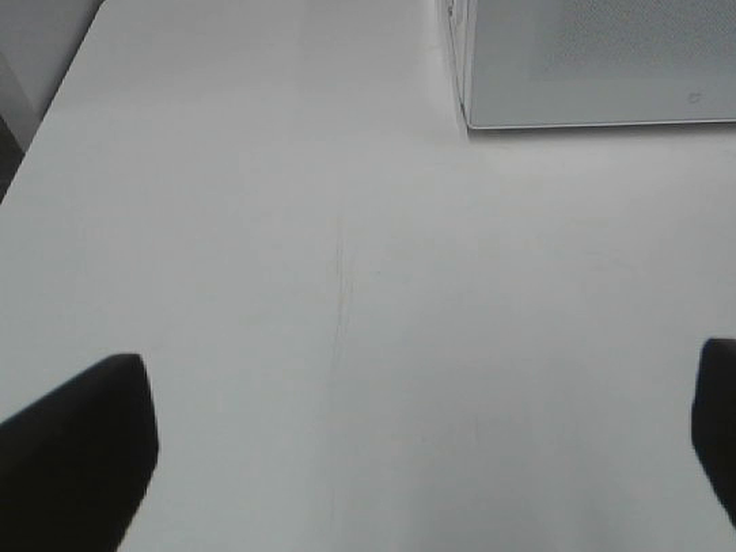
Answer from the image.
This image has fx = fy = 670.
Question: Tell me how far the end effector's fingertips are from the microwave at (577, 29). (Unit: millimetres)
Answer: The gap is 422 mm.

